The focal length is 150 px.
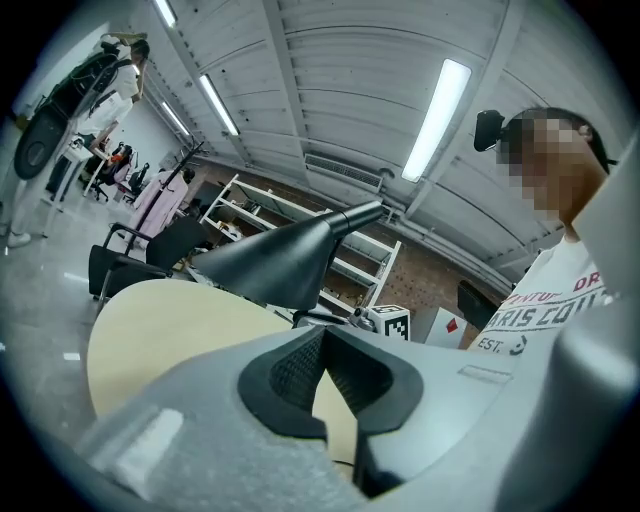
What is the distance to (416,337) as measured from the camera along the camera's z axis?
5.199 feet

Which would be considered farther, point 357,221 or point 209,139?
point 209,139

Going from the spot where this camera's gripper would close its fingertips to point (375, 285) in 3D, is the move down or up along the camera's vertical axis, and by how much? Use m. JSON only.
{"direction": "down", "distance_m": 0.400}

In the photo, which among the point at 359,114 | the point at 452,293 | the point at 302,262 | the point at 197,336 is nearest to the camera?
the point at 302,262

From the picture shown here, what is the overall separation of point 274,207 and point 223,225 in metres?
0.93

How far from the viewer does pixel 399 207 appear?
6.946 feet

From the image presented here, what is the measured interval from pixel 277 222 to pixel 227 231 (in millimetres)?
902

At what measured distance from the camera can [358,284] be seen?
2.21m

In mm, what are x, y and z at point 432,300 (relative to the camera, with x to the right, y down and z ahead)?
(1748, 767, 2004)

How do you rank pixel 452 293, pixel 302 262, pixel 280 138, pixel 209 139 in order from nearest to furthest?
pixel 302 262 < pixel 452 293 < pixel 280 138 < pixel 209 139

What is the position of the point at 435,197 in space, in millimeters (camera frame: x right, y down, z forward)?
(1584, -757, 1740)

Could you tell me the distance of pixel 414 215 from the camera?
7.406ft

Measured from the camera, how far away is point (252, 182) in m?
3.17

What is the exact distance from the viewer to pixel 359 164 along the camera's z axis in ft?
6.76

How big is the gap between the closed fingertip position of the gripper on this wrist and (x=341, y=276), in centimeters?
221.5

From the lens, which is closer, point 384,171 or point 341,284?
point 384,171

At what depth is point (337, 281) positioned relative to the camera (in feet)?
7.43

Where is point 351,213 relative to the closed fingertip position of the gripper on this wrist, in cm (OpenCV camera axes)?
(4.2, -11.7, 13.4)

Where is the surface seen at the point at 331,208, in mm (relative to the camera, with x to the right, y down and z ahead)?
(187, -802, 2719)

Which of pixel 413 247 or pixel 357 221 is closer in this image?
pixel 357 221

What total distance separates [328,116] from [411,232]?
2035mm

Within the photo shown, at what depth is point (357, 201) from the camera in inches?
94.71

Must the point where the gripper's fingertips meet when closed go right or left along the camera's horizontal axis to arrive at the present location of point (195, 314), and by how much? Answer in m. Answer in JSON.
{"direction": "left", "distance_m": 0.476}

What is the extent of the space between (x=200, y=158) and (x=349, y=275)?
20.776 feet

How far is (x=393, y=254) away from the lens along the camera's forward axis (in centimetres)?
167.9

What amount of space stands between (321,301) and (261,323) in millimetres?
1552

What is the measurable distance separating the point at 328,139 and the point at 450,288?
3038 millimetres
